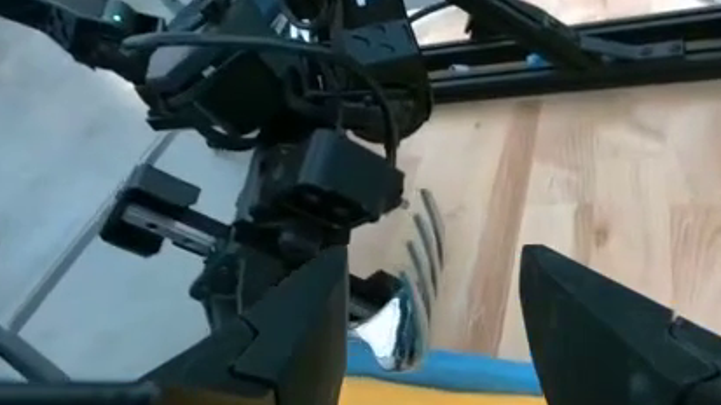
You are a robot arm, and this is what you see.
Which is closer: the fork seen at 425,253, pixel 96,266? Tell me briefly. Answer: It's the fork seen at 425,253.
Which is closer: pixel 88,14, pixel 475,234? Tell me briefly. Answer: It's pixel 475,234.
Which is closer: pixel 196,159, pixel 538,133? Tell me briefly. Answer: It's pixel 538,133.
